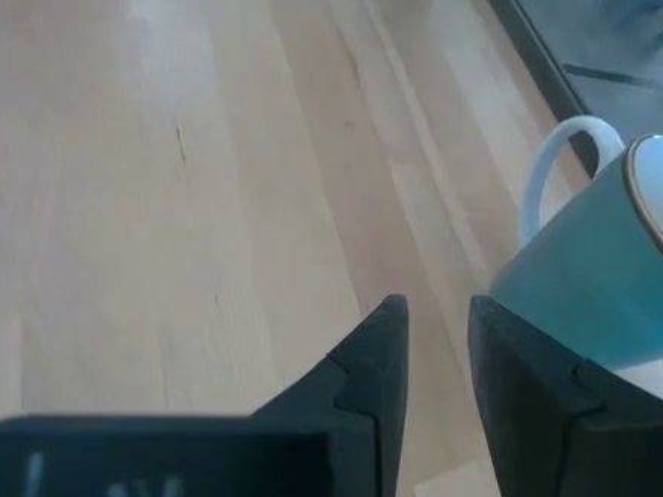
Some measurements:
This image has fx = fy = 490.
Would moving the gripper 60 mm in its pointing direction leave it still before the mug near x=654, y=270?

Yes.

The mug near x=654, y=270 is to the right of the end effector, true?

Yes.

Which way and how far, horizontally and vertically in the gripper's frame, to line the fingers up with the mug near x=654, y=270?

Right 95 mm, then down 22 mm.

